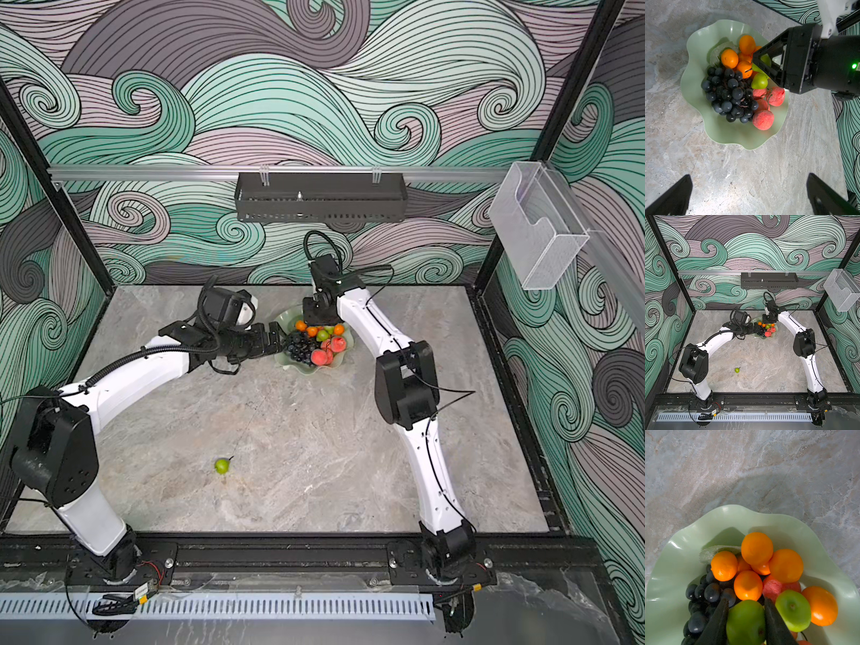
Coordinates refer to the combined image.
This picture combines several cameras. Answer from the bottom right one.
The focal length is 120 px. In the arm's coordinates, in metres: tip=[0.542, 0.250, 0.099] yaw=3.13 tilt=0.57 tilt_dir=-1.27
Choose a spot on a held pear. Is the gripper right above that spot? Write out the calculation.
Held pear: at (745, 621)
Where the gripper would land: (744, 605)
Offset right in the picture ≈ 0.004 m
Offset up in the picture ≈ -0.003 m
Picture right, in the arm's axes = (cos(yaw), sin(yaw)) = (cos(3.13), sin(3.13)) = (-1.000, 0.012)
Picture up, in the arm's axes = (-sin(yaw), cos(yaw)) = (-0.012, -1.000)
Move = offset right × picture right + offset up × picture up = 0.004 × (-1.000, 0.012) + (-0.003) × (-0.012, -1.000) = (-0.004, 0.003) m
Goal = tip + move = (0.542, 0.250) + (-0.004, 0.003) = (0.538, 0.253) m
Length of the move = √((-0.004)² + 0.003²) = 0.005 m
Lined up (within 0.02 m)? 0.005 < 0.02, so yes
